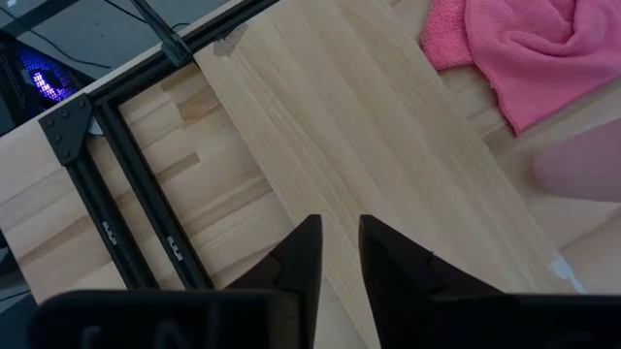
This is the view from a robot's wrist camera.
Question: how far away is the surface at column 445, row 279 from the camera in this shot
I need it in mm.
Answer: 62 millimeters

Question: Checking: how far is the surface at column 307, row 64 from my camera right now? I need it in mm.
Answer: 313 millimeters

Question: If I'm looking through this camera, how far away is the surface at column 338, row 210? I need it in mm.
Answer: 300 millimeters

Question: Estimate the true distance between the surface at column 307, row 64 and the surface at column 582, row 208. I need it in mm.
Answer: 329 millimeters

